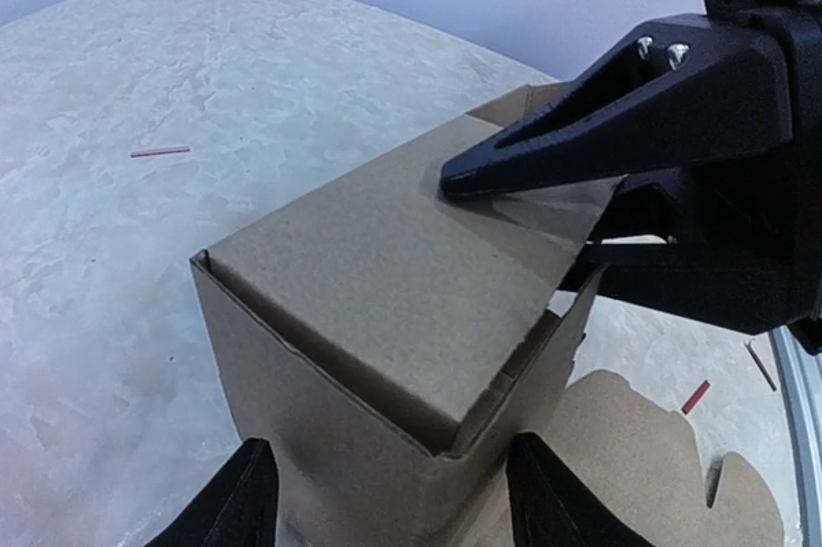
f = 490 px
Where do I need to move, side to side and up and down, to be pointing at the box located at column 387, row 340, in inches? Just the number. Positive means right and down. [0.0, -1.4]
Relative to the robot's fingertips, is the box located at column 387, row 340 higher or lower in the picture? higher
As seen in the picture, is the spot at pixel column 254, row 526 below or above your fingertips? below
